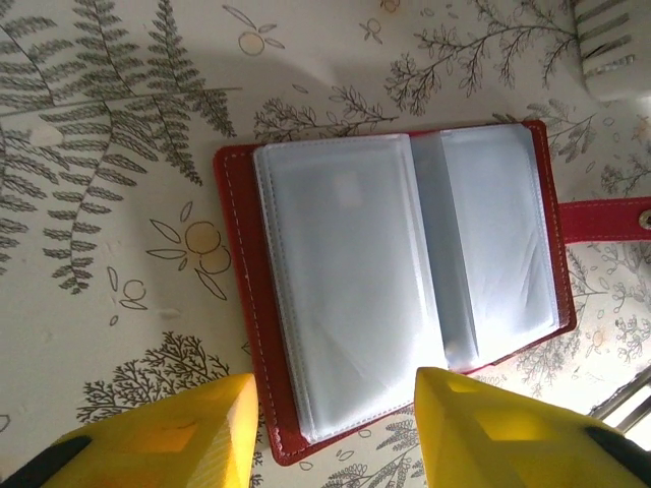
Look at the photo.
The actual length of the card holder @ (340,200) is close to 9.5 cm.
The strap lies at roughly 19.1 cm from the camera.
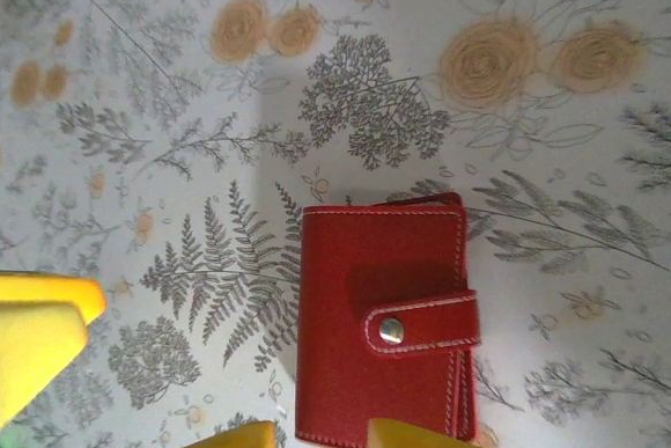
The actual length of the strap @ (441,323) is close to 4.5 cm.
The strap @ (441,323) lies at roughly 17.4 cm from the camera.
